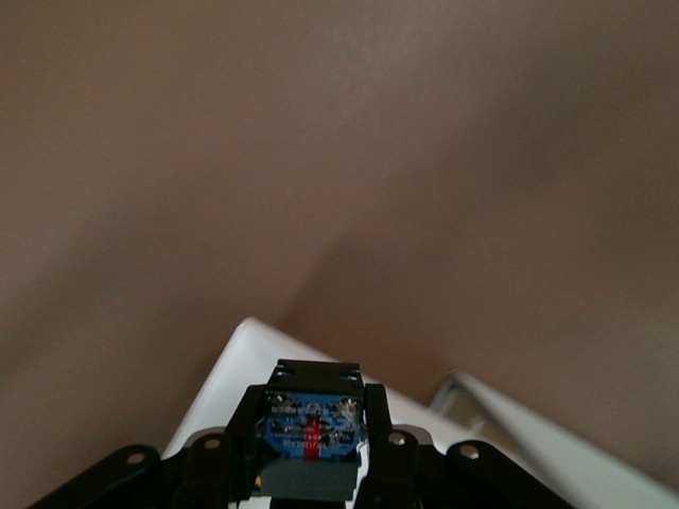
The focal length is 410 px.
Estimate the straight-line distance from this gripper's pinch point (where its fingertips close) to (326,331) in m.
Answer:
0.260

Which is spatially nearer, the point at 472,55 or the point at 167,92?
the point at 167,92

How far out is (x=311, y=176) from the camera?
397 mm

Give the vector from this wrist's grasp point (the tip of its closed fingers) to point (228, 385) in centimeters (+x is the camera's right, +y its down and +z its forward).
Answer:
(-6.8, 3.0, 11.9)

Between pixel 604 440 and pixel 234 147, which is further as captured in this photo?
pixel 604 440

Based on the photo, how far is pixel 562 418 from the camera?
477 mm

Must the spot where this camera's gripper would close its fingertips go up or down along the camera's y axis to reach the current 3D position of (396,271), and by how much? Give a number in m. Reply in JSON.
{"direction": "up", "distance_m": 0.043}

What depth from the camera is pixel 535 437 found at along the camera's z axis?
43.6cm

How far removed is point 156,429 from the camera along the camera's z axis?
0.415m

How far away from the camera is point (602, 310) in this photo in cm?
46.2

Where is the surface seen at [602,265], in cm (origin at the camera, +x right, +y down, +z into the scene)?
(28.9, 1.1, 45.3)

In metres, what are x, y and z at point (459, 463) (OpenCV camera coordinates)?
(0.030, 0.053, 0.103)

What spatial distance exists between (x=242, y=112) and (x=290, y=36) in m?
0.082

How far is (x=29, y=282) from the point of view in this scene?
1.243ft

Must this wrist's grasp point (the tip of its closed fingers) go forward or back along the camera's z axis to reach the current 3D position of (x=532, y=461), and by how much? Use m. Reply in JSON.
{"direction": "forward", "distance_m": 0.139}

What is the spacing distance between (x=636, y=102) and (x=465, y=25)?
0.202 m

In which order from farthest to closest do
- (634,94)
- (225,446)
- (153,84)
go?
1. (634,94)
2. (153,84)
3. (225,446)

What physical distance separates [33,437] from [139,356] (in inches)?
5.12

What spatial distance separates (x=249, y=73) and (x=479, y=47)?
22.2 cm

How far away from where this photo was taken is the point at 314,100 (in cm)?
38.7

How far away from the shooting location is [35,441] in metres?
0.401

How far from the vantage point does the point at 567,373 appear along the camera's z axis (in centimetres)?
46.9

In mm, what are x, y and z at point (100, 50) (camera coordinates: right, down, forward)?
(-212, -181, 357)

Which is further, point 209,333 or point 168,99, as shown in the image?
point 209,333

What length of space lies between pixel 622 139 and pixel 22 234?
60.2 centimetres

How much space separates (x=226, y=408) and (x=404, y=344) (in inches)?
8.33

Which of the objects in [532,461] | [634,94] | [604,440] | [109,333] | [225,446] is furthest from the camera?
[604,440]
